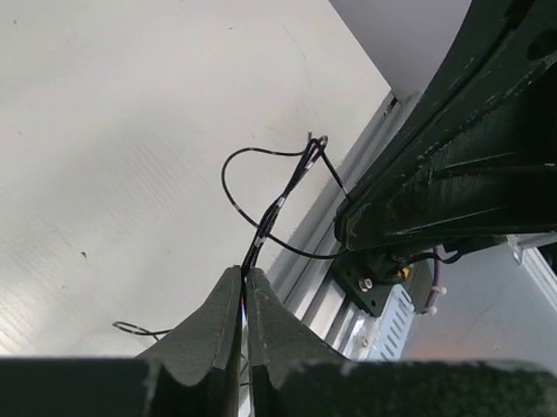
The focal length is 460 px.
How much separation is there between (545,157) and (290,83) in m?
0.37

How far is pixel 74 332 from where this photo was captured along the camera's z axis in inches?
10.17

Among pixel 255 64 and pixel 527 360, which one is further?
pixel 527 360

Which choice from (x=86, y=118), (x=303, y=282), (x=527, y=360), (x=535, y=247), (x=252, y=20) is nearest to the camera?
(x=86, y=118)

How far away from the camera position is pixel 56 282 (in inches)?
10.30

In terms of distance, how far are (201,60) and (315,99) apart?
0.15 m

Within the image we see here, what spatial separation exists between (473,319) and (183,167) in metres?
0.43

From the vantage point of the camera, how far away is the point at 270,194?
416 mm

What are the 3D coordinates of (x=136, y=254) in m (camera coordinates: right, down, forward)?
(-0.096, 0.031, 0.304)

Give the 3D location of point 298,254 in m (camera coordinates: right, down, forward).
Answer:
(0.018, 0.041, 0.416)

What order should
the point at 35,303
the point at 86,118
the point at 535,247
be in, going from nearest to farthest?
the point at 35,303
the point at 86,118
the point at 535,247

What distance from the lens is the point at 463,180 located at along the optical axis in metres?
0.16

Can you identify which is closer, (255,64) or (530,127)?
(530,127)

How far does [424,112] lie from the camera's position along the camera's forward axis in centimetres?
15.5

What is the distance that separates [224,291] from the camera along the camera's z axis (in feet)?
0.39

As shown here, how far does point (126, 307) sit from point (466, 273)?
1.555ft

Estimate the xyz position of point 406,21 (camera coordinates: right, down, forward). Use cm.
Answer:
(18.0, -26.5, 67.0)

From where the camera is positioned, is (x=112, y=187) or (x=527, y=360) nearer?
(x=112, y=187)

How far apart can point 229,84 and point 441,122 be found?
312 mm

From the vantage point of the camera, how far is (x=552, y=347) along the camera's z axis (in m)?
0.72

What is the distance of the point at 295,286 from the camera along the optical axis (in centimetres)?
39.9

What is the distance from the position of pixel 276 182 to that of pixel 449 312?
0.28 metres

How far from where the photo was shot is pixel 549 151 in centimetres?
15.8
